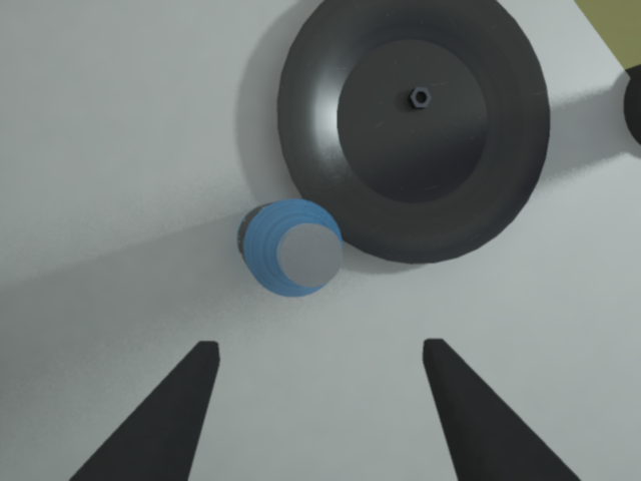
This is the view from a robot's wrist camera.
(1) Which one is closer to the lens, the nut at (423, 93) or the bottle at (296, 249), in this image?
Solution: the bottle
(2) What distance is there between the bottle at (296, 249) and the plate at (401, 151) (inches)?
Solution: 8.2 inches
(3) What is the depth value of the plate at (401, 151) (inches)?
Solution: 15.7 inches
